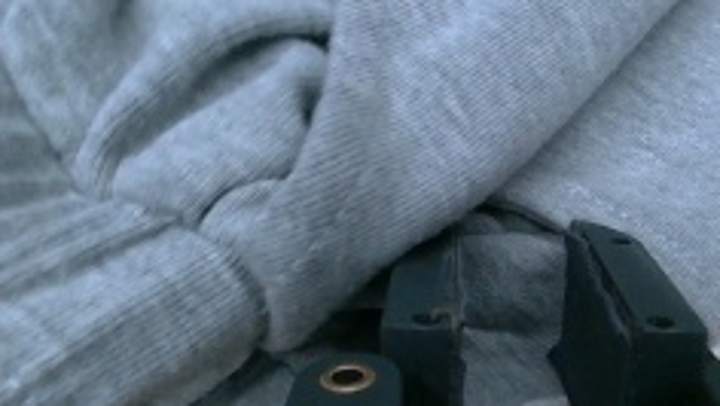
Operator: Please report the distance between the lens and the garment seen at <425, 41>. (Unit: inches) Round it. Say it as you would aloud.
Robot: Four inches.
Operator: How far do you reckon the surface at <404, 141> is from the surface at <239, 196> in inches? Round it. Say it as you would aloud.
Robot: One inch.
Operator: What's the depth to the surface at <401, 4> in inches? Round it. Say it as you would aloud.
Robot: Four inches.
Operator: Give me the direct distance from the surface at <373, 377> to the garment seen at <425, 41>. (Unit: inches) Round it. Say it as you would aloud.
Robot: Two inches.
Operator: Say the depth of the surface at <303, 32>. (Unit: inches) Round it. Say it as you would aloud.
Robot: Five inches.
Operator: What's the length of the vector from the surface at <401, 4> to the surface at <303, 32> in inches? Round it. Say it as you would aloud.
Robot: One inch.
